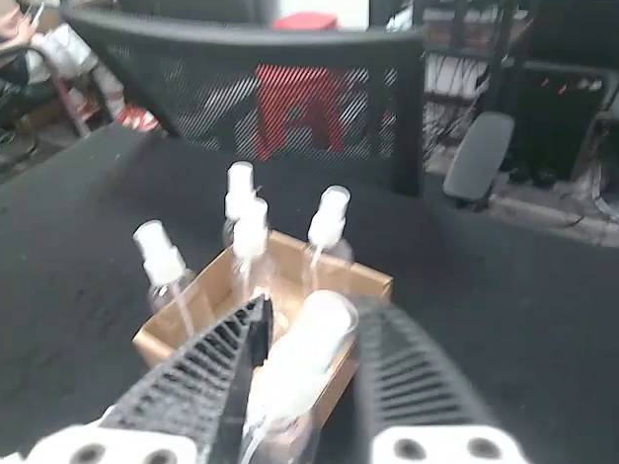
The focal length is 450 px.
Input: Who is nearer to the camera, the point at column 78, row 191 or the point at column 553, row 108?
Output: the point at column 78, row 191
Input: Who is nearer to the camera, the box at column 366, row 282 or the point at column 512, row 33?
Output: the box at column 366, row 282
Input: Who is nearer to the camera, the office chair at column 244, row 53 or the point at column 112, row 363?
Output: the point at column 112, row 363
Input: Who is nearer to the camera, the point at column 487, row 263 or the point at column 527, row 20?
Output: the point at column 487, row 263
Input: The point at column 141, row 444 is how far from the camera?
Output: roughly 0.074 metres
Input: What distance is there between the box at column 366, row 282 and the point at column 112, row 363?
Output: roughly 0.232 metres
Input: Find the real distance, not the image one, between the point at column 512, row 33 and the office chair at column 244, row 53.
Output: roughly 0.907 metres
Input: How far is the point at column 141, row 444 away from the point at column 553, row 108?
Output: roughly 1.452 metres
